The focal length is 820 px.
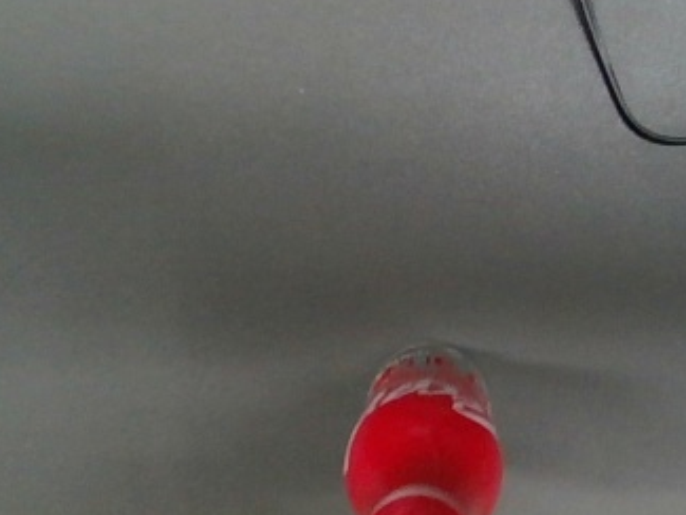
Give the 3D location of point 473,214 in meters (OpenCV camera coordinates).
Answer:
(0.058, -0.019, 0.360)

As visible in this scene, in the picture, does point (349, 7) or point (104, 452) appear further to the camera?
point (104, 452)

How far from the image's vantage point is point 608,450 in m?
0.360

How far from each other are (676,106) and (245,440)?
0.243 m

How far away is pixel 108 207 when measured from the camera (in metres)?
0.378

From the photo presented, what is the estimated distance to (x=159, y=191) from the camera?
0.375m

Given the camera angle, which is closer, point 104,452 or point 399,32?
point 399,32

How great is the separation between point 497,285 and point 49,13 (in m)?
0.230

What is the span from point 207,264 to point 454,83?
0.136m

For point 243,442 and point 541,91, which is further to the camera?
point 243,442

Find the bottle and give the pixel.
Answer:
(423, 480)

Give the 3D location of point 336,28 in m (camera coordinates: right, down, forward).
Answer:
(-0.002, -0.098, 0.362)

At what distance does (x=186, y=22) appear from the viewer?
36.9cm

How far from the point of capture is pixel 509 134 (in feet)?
1.168

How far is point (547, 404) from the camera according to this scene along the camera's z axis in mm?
362

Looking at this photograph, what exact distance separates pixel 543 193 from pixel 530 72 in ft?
0.169

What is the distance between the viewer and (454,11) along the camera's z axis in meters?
0.356

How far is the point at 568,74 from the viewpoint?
35.2cm
